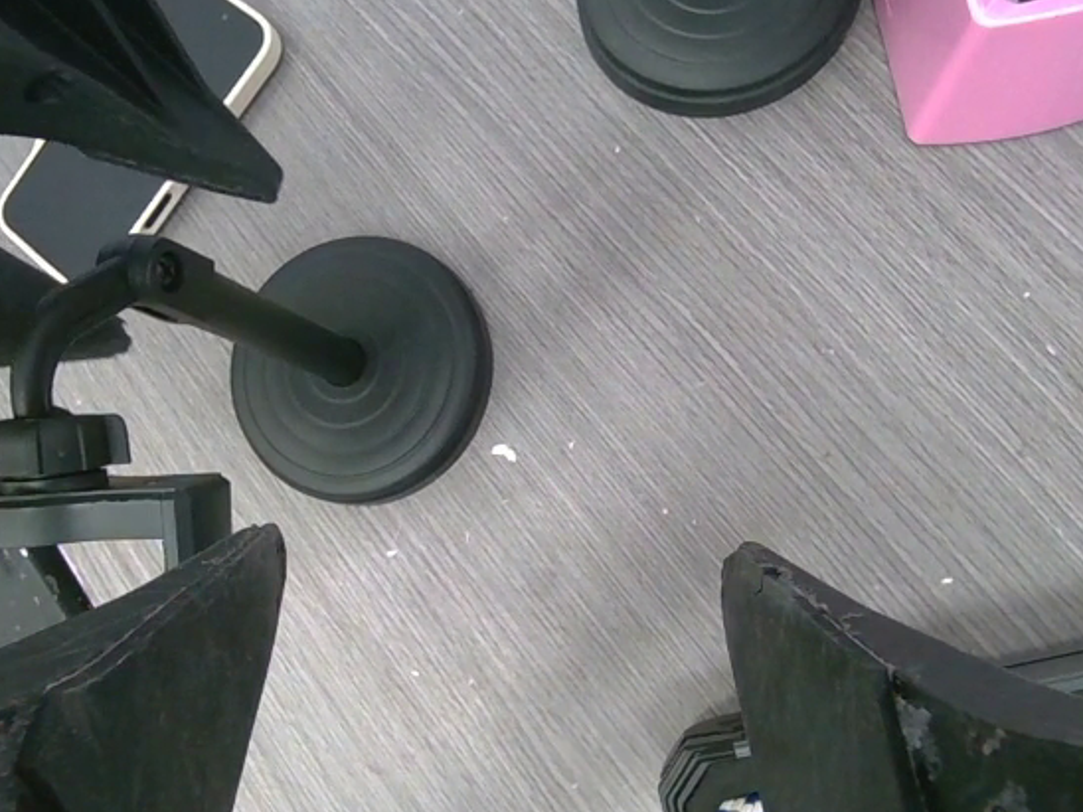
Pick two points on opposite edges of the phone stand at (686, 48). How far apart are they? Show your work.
Actual span ≈ 9.5 cm
Opposite edges: (589, 48), (836, 48)
Span in the image = 836 - 589 = 247 px
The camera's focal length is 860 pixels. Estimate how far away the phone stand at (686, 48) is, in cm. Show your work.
Depth = focal length × actual span / span in the image = 860 × 9.5 / 247 = 33.1 cm
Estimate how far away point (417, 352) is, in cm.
34.4
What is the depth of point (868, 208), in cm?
32.5
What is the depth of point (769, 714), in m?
0.120
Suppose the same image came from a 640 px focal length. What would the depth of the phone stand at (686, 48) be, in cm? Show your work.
Depth = focal length × actual span / span in the image = 640 × 9.5 / 247 = 24.6 cm
